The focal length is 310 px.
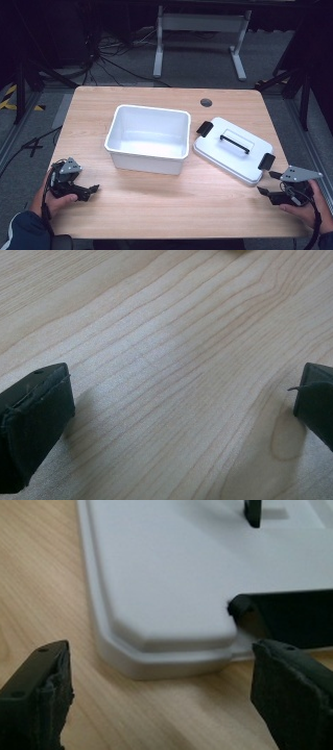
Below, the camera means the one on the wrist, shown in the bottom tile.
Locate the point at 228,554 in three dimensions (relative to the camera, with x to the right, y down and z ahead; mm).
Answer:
(30, -35, 157)

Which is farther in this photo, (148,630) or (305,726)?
(148,630)

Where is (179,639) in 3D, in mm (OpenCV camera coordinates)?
(5, 6, 127)

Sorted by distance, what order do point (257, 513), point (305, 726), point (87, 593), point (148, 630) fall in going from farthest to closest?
point (257, 513)
point (87, 593)
point (148, 630)
point (305, 726)

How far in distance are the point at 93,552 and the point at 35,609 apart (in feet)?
0.133

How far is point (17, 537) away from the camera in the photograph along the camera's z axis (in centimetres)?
16.9

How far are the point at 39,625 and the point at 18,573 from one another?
35mm

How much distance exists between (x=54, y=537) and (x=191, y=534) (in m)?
0.080

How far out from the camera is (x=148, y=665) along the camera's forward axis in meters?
0.132

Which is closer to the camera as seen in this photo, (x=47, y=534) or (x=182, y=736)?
(x=182, y=736)

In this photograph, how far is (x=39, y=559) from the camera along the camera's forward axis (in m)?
0.165

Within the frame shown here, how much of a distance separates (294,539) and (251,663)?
0.072m

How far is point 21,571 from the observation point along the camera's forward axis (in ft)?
0.521

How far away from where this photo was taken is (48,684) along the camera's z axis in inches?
2.81

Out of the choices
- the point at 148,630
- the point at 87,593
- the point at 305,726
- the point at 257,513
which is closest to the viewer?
the point at 305,726

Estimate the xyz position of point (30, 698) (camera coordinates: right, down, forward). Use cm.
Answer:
(-3.0, 1.6, 6.3)

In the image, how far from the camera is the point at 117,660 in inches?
5.38

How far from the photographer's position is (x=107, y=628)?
5.18 inches

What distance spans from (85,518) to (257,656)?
0.387 feet

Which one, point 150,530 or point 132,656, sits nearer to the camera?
point 132,656

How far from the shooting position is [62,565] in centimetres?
16.6

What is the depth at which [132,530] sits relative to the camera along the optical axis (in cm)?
15.1

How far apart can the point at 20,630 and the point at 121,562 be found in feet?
0.193
